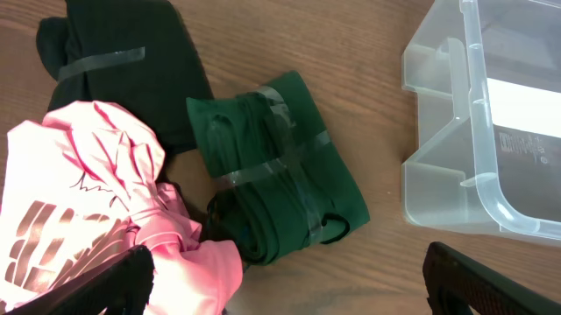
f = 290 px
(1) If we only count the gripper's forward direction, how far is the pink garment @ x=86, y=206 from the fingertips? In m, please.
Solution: Approximately 0.114 meters.
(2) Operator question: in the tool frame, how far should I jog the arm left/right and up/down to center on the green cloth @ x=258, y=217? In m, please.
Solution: Move 0.019 meters left and 0.074 meters down.
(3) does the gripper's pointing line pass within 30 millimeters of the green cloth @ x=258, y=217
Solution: no
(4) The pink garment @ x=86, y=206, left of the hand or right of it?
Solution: From what I can see, left.
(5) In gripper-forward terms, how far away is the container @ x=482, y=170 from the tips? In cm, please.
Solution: That'd be 9.3 centimeters.
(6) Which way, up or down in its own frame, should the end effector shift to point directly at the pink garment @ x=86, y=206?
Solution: The gripper should go down.
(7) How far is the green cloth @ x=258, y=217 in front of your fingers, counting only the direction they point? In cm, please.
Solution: 11.6 centimeters.
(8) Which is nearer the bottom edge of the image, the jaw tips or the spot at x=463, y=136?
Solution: The jaw tips are closer to the bottom edge than the spot at x=463, y=136.
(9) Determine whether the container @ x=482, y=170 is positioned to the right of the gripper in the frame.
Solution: yes
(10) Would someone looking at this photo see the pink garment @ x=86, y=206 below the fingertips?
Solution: No.
